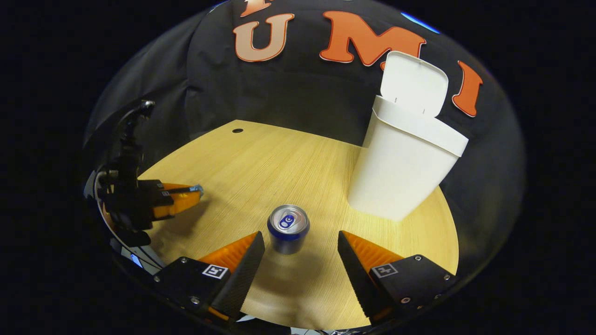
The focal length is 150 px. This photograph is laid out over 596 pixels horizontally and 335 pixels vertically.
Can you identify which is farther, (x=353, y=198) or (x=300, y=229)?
(x=353, y=198)

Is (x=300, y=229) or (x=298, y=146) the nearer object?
(x=300, y=229)

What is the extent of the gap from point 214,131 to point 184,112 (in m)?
0.277

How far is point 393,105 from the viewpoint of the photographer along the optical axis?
173mm

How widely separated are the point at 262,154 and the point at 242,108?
0.398 metres

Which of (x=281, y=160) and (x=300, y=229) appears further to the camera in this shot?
(x=281, y=160)

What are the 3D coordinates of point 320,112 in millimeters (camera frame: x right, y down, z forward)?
(88, -271, 559)

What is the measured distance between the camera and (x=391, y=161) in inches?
9.09

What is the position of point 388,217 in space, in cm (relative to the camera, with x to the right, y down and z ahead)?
(23.2, 13.5, 32.1)

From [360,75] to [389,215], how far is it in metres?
0.507

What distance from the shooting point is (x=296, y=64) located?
1.368ft

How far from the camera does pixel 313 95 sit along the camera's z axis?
1.672 ft

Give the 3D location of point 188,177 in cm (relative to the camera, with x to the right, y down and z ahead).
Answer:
(-33.7, 2.0, 36.1)

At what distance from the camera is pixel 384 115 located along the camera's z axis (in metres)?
0.197

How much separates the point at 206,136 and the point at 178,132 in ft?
0.784

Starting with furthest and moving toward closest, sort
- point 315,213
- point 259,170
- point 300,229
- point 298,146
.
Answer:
point 298,146 → point 259,170 → point 315,213 → point 300,229

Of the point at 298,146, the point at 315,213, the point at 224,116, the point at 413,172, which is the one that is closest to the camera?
the point at 413,172

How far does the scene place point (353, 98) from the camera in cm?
46.1

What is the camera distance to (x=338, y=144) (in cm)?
60.5

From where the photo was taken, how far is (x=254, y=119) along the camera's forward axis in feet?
2.332

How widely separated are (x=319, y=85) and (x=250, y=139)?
1.203 feet

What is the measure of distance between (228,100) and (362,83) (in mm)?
640

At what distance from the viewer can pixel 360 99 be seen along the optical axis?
454 mm
